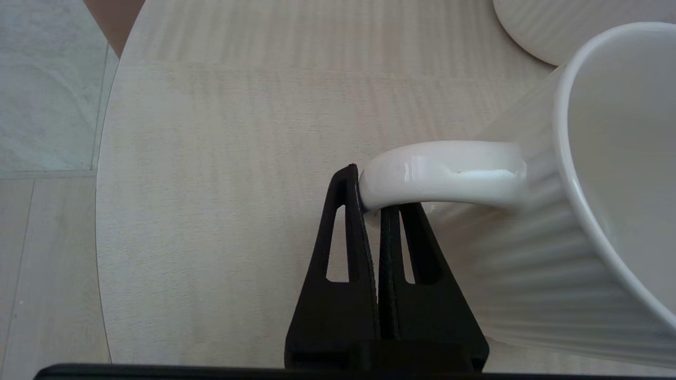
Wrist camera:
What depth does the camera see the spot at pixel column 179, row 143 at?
Looks like 15.8 centimeters.
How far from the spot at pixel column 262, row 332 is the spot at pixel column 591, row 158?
That's roughly 15.4 centimeters.
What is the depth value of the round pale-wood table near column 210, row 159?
15.8 centimeters, roughly.
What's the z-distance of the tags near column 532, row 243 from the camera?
I can't find the tags in this picture.
